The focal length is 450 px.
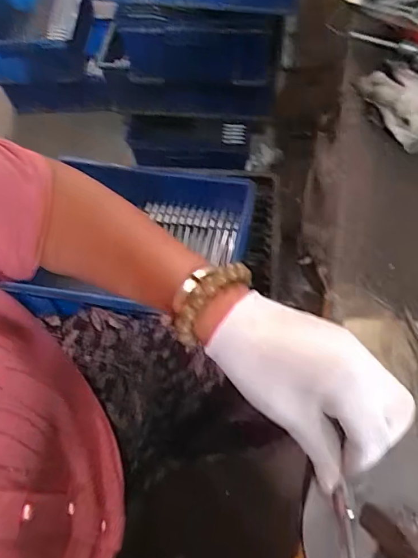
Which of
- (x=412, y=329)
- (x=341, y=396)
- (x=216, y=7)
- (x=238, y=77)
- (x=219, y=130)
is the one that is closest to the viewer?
(x=341, y=396)

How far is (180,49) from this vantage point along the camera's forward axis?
0.820m

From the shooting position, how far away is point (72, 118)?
1229mm

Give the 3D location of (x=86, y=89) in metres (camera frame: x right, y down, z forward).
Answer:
(-0.333, -0.513, 1.183)

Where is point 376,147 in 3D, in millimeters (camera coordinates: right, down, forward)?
(169, -133, 443)

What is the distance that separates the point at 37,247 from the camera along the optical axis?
357mm

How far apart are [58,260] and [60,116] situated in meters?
1.021

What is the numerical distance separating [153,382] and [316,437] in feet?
0.733

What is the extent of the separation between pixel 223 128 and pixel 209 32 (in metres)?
0.310

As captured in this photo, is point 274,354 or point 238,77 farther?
point 238,77

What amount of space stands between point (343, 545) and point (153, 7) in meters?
0.840

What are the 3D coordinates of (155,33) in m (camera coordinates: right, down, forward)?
(-0.098, -0.454, 0.803)

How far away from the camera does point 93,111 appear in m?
1.211

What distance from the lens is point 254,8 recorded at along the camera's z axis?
2.471 ft

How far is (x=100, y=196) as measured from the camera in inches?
14.95

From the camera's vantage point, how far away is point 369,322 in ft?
1.195

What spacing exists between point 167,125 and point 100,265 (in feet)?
2.877

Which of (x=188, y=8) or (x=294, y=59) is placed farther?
(x=294, y=59)

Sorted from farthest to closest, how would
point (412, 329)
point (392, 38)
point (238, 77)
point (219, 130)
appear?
1. point (219, 130)
2. point (238, 77)
3. point (392, 38)
4. point (412, 329)

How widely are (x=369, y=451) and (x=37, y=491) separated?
230 mm

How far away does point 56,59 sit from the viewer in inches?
43.87

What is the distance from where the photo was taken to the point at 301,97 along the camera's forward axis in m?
1.427

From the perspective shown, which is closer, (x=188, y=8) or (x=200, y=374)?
(x=200, y=374)
